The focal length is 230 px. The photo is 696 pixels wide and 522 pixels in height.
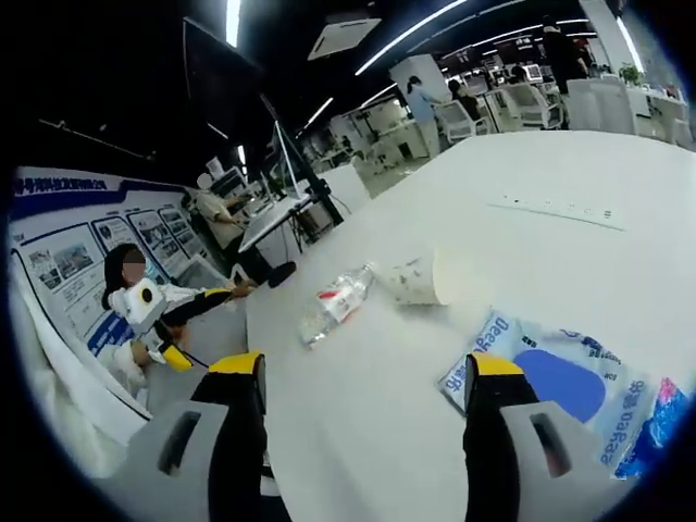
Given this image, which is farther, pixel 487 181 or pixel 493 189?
pixel 487 181

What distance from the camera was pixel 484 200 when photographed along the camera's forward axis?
0.435m

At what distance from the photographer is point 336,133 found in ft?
16.295

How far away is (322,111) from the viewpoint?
4709mm

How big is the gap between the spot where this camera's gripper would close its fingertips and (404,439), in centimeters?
13.5

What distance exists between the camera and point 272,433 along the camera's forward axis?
8.81 inches

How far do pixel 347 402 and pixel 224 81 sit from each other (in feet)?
2.794

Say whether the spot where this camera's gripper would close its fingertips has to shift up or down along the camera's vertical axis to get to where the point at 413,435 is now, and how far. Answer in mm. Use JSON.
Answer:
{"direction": "down", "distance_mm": 120}

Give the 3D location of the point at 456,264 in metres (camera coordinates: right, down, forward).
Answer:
(0.147, 0.018, 0.335)

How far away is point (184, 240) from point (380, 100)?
509.5 centimetres

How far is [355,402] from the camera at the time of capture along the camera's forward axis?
22.7 cm

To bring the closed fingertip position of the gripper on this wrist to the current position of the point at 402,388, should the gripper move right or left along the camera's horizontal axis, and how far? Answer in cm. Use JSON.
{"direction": "right", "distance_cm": 3.4}

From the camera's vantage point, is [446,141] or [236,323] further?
[446,141]

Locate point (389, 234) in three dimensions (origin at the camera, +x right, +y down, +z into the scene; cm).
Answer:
(6.6, -4.3, 52.7)

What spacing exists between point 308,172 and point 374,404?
725 mm

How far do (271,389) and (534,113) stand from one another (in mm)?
3009

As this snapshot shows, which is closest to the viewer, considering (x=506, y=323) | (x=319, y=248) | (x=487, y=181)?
(x=506, y=323)

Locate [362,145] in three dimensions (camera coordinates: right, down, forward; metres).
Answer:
(0.034, -2.561, 5.034)

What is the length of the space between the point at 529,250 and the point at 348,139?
5.508m

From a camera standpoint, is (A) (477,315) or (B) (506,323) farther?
(A) (477,315)

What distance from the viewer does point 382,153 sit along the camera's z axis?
4.707m

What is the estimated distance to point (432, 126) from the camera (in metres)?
3.144

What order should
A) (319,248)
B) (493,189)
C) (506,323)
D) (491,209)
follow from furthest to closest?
1. (319,248)
2. (493,189)
3. (491,209)
4. (506,323)

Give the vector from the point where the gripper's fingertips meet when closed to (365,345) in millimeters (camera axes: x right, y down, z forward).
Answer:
(-5, 71, 169)

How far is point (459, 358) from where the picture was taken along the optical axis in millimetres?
213

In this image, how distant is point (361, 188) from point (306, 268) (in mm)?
1778

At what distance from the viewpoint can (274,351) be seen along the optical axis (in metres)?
0.376
